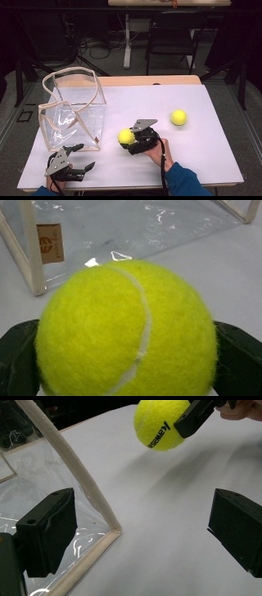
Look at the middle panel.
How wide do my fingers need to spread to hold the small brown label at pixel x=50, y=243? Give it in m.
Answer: 0.017 m.
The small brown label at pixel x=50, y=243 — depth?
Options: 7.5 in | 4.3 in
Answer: 7.5 in
